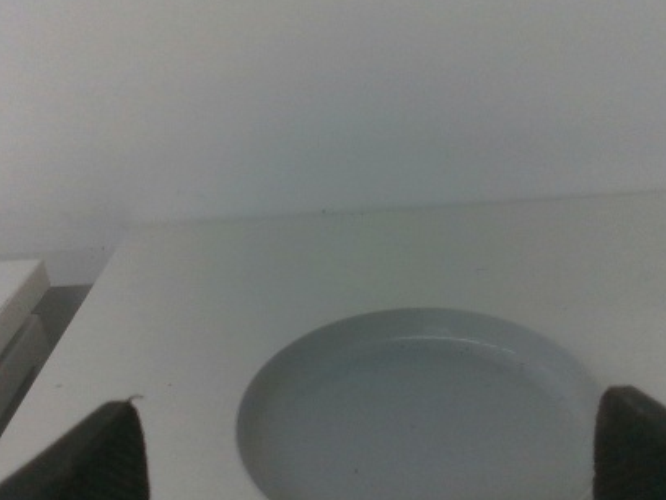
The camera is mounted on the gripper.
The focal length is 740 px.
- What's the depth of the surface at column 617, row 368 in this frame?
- 40.5cm
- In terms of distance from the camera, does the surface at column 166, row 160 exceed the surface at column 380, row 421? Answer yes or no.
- yes
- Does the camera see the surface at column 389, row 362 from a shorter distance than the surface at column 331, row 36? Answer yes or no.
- yes
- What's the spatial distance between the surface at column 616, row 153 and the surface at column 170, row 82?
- 36.6cm
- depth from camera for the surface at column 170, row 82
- 58.6cm
